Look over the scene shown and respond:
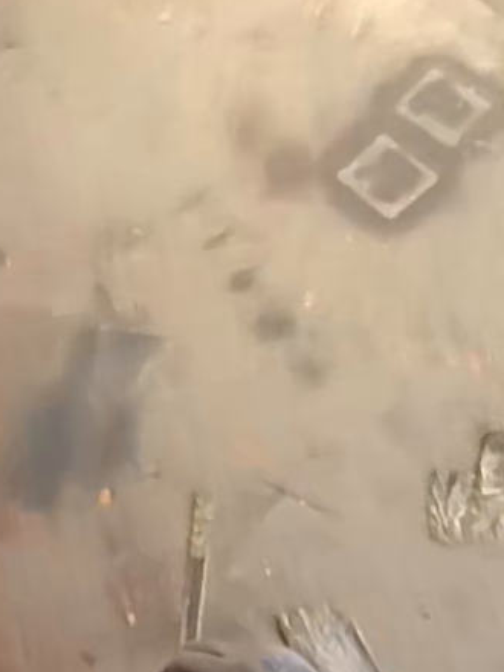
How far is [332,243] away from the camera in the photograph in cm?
190.3

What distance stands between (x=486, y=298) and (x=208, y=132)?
2.298ft

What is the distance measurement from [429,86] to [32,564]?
142.7cm

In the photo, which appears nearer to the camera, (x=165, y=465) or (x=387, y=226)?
(x=165, y=465)

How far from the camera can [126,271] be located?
5.900 feet

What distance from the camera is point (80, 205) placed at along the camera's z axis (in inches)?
73.79

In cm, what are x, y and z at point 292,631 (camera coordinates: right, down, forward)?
(6.6, 51.2, 150.3)

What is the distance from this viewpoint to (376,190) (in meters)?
1.975

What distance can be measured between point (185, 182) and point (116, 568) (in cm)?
85.9

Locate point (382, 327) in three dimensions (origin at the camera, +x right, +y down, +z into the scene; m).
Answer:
(0.265, -0.016, 1.862)

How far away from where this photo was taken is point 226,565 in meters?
1.533

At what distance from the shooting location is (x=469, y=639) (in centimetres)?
155.9

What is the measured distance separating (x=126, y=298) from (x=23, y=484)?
45.0 centimetres

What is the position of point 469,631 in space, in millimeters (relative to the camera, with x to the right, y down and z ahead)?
(373, 518, 1566)

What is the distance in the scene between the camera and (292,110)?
6.451 ft

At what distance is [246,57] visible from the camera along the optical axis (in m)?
2.070

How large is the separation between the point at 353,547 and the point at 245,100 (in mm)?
1025

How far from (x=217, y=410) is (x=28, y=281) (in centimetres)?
47.2

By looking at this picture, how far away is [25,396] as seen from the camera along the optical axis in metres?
1.617

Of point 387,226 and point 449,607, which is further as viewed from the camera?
point 387,226
